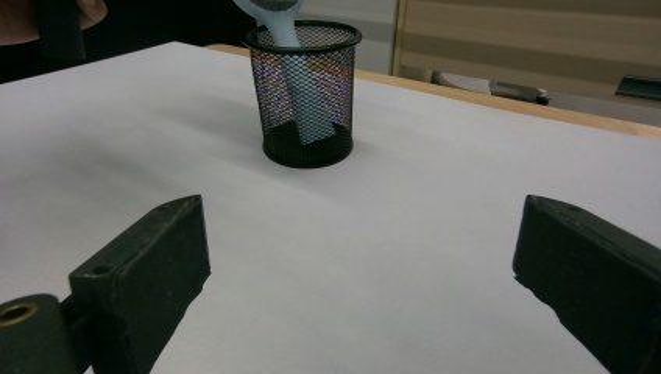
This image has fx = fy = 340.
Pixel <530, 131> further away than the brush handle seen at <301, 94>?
Yep
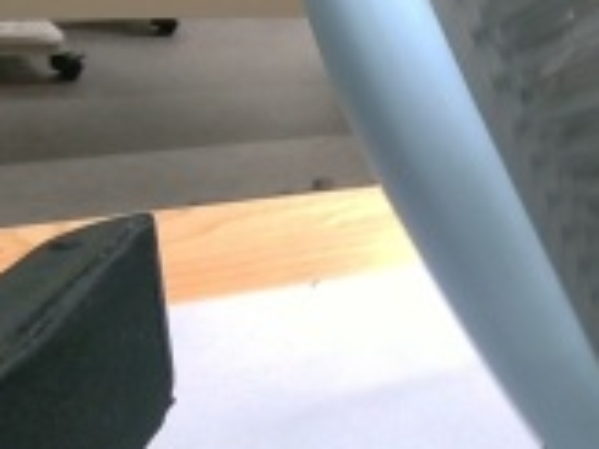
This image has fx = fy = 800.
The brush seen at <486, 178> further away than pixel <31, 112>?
Nope
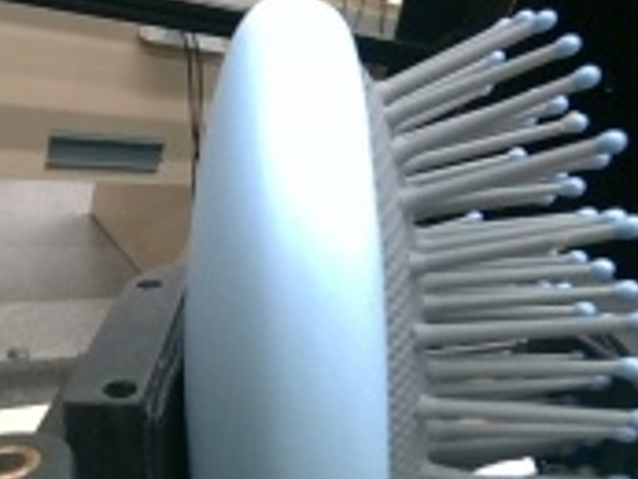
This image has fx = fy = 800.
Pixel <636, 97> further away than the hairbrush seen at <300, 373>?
Yep
